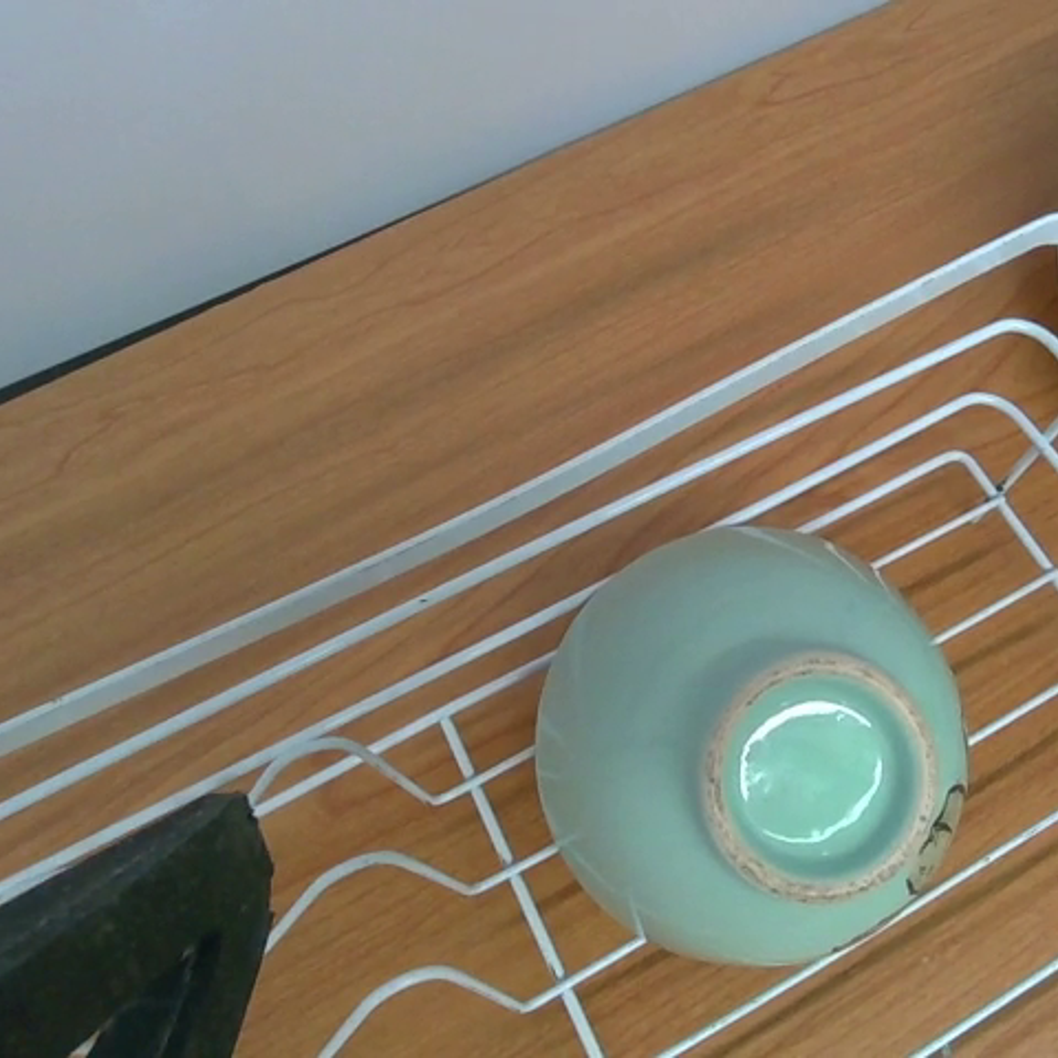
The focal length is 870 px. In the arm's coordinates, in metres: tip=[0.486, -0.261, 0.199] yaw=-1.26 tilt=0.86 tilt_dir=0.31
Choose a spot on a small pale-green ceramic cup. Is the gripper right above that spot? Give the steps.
Small pale-green ceramic cup: pixel (752, 761)
Where the gripper would land: (668, 888)
Error right in the picture ≈ 0.018 m
Error up in the picture ≈ 0.025 m
Picture right, in the arm's axes = (cos(yaw), sin(yaw)) = (cos(-1.26), sin(-1.26)) = (0.306, -0.952)
Picture up, in the arm's axes = (-sin(yaw), cos(yaw)) = (0.952, 0.306)
Move = error right · picture right + error up · picture up = 0.018 · (0.306, -0.952) + 0.025 · (0.952, 0.306) = (0.029, -0.009) m
Target = tip + move = (0.486, -0.261) + (0.029, -0.009) = (0.515, -0.270) m
Length of the move = √(0.029² + (-0.009)²) = 0.030 m
Lined up (within 0.02 m)? 0.030 ≥ 0.02, so no
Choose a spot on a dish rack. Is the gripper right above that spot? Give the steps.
Dish rack: pixel (287, 759)
Where the gripper would land: (668, 888)
Error right in the picture ≈ -0.123 m
Error up in the picture ≈ 0.042 m
Picture right, in the arm's axes = (cos(yaw), sin(yaw)) = (cos(-1.26), sin(-1.26)) = (0.306, -0.952)
Picture up, in the arm's axes = (-sin(yaw), cos(yaw)) = (0.952, 0.306)
Move = error right · picture right + error up · picture up = -0.123 · (0.306, -0.952) + 0.042 · (0.952, 0.306) = (0.002, 0.130) m
Target = tip + move = (0.486, -0.261) + (0.002, 0.130) = (0.488, -0.131) m
Length of the move = √(0.002² + 0.130²) = 0.130 m
Lined up (within 0.02 m)? 0.130 ≥ 0.02, so no
